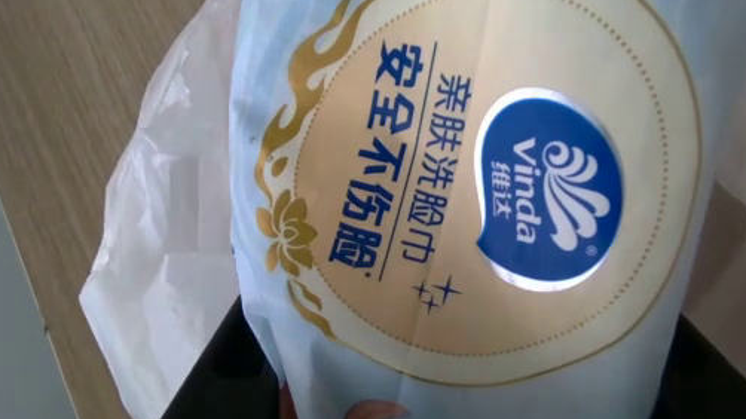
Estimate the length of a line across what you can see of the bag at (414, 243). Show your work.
Physical size: about 6.9 cm
Opposite edges: (235, 243), (696, 243)
Size in the image = 696 - 235 = 461 px
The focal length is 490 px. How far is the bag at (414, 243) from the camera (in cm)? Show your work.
Depth = focal length * physical size / size in the image = 490 * 6.9 / 461 = 7.3 cm
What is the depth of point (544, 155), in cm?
6.7
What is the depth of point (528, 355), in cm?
7.0
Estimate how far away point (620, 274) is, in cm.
6.8
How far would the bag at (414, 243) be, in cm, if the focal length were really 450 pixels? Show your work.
Depth = focal length * physical size / size in the image = 450 * 6.9 / 461 = 6.7 cm
